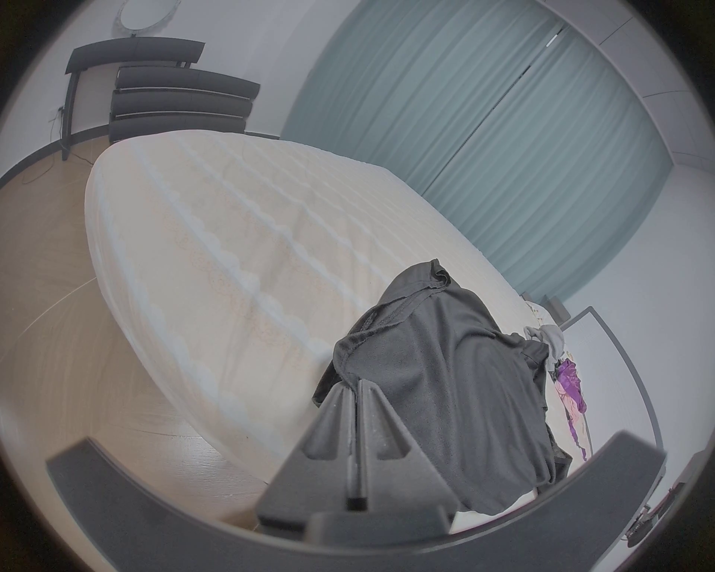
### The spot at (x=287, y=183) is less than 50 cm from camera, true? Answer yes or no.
yes

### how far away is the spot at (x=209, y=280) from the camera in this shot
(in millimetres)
about 132 mm

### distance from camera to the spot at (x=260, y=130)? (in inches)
about 60 in

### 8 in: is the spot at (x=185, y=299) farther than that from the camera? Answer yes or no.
no

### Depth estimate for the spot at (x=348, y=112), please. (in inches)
about 54 in

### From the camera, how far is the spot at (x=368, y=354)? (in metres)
about 0.16 m

